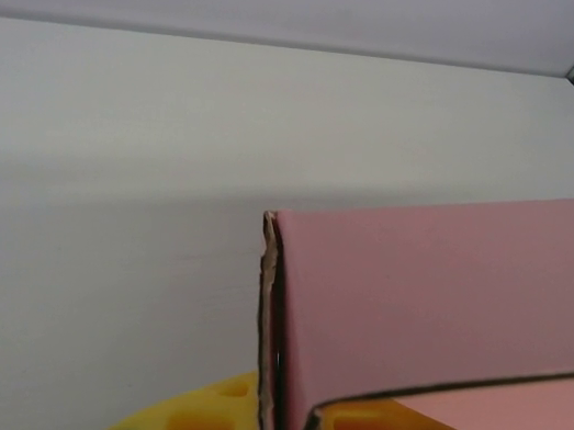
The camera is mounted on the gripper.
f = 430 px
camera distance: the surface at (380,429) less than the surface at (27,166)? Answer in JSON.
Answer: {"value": true}
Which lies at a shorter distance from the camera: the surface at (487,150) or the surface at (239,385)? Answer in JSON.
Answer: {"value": "surface at (239,385)"}
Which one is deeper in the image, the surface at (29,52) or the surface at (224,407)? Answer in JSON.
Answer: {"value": "surface at (29,52)"}
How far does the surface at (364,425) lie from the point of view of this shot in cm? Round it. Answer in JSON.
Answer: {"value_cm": 7}
